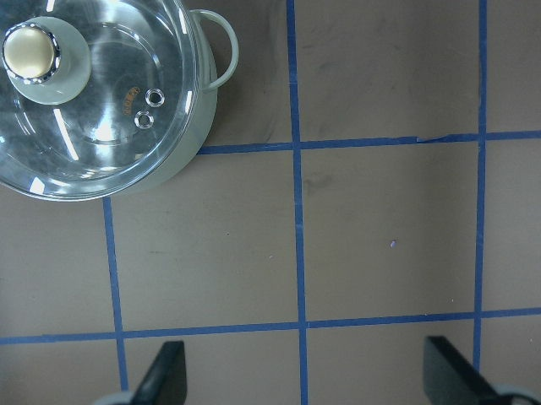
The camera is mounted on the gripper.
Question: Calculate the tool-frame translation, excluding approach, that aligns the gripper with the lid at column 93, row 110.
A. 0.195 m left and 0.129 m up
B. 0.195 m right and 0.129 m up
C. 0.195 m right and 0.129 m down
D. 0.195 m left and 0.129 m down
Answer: A. 0.195 m left and 0.129 m up

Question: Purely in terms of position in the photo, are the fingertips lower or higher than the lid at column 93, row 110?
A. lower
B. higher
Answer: A. lower

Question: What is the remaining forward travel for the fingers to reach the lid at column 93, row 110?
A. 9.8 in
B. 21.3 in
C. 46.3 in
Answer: A. 9.8 in

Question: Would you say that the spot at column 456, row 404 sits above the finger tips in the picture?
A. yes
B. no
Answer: B. no

